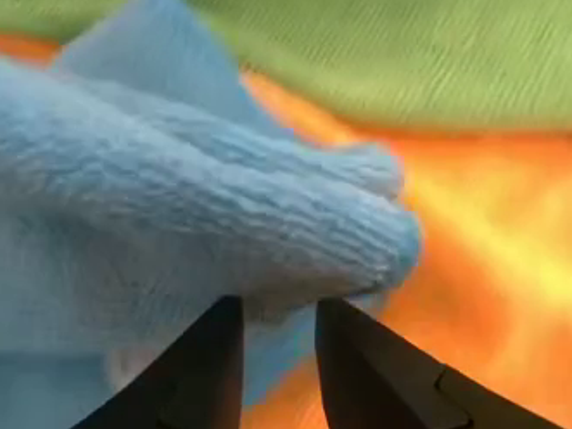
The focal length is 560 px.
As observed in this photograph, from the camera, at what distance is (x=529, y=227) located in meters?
0.148

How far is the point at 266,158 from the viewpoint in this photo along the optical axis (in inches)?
4.04

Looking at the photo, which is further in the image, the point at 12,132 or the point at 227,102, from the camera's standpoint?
the point at 227,102

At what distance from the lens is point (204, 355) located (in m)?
0.077

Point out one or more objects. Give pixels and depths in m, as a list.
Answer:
- blue towel (368,255): 0.099 m

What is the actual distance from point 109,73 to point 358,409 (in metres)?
0.087

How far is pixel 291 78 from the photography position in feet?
0.496

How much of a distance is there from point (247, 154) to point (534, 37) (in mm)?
101

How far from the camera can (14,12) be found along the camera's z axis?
149 millimetres

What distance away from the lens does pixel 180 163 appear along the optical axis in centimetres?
9.4

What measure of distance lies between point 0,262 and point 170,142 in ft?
0.159

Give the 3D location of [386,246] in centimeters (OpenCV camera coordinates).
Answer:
(1.7, 0.6, 10.0)

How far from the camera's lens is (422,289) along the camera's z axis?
5.20 inches

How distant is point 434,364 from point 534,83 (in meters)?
0.101

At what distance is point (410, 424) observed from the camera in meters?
0.068

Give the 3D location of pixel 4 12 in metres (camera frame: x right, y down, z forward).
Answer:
(-0.079, -0.056, 0.150)

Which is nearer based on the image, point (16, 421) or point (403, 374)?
point (403, 374)

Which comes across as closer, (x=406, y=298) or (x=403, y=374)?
(x=403, y=374)
